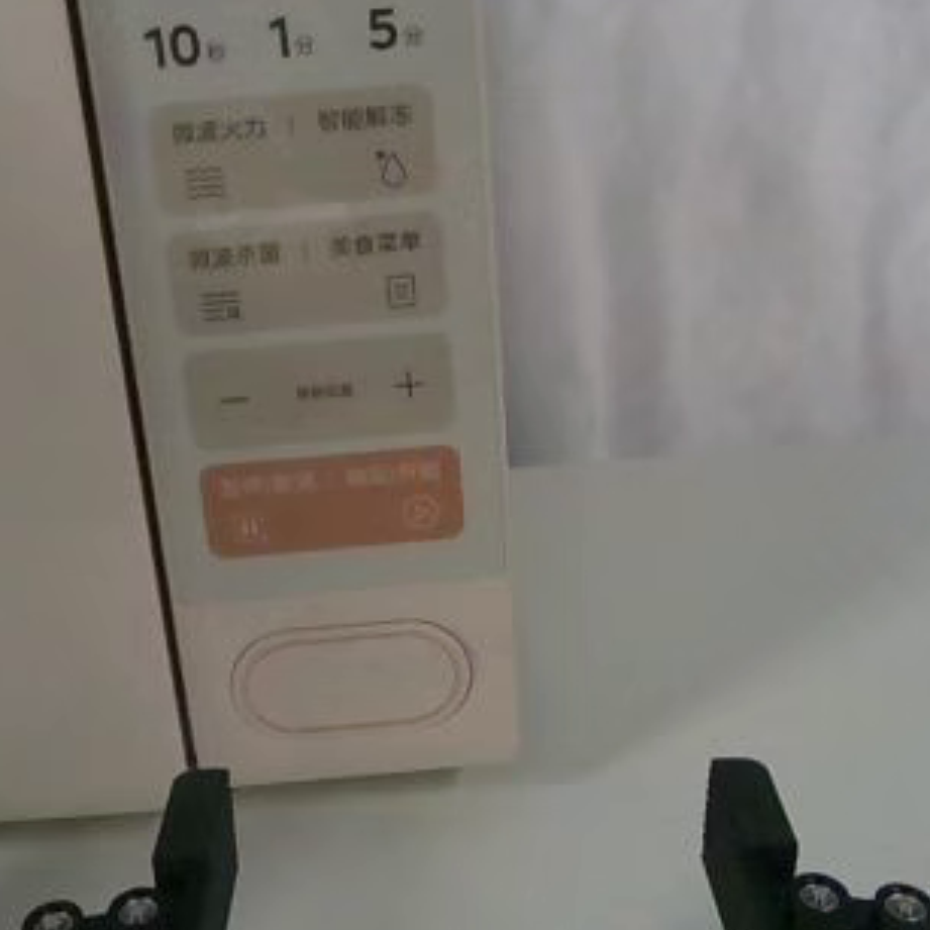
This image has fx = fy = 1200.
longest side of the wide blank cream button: 5.8 centimetres
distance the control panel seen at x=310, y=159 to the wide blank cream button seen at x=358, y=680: 12.3 centimetres
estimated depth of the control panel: 24.5 centimetres
